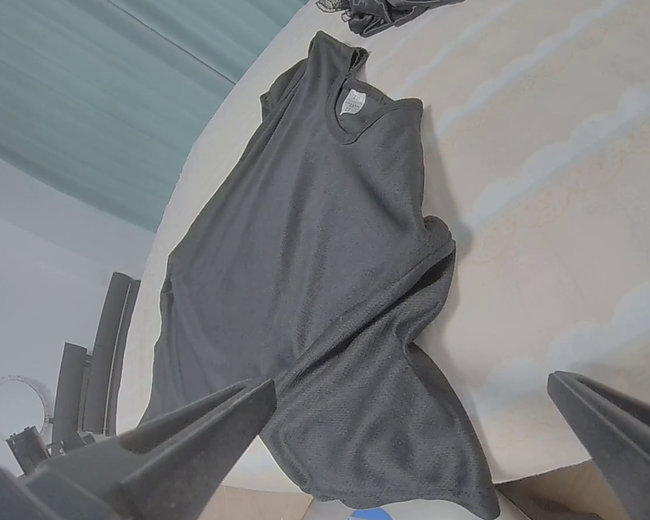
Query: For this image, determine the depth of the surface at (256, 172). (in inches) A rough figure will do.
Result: I'd say 16 inches.
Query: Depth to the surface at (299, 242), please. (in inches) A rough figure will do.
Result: Close to 10 inches.
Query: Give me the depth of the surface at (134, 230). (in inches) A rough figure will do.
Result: It's roughly 100 inches from the lens.
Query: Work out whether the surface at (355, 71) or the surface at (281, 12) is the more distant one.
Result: It would be the surface at (281, 12).
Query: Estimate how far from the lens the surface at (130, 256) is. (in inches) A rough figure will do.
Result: I'd estimate 96 inches.
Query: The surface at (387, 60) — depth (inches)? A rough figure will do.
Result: I'd say 10 inches.
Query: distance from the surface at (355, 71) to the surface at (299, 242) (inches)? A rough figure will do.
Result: Approximately 8 inches.
